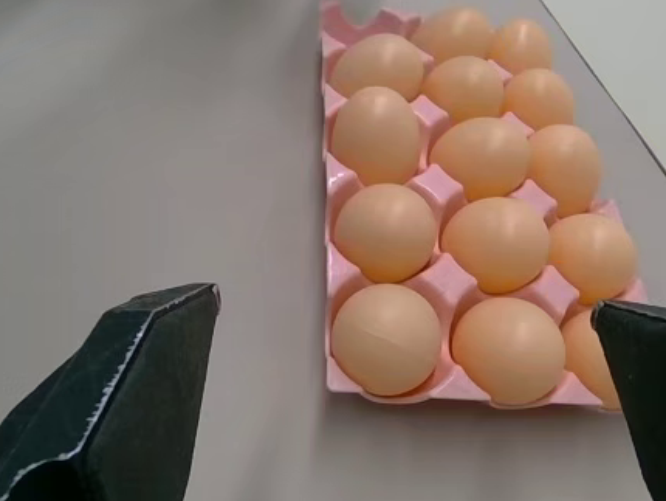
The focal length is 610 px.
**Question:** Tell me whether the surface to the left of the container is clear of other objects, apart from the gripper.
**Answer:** Yes, it's clear.

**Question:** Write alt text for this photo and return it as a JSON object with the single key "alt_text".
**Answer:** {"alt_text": "Light brown eggs in a pink tray on a grey surface, with two dark gripper fingers at the lower edges of the view."}

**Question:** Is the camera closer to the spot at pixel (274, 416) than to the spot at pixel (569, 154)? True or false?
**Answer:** true

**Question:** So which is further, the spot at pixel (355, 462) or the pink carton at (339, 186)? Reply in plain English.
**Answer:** The pink carton at (339, 186) is further.

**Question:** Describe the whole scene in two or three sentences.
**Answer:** A pink egg tray sits on a plain grey surface, with light brown eggs filling nearly all of its cups and an empty one at the far left corner. Two dark gripper fingers with worn, whitish edges reach in from the lower left and lower right, the right one partly covering an egg. A paler white area is visible in the upper right corner.

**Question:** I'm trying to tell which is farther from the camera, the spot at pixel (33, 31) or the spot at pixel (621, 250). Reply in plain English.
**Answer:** It's the spot at pixel (33, 31).

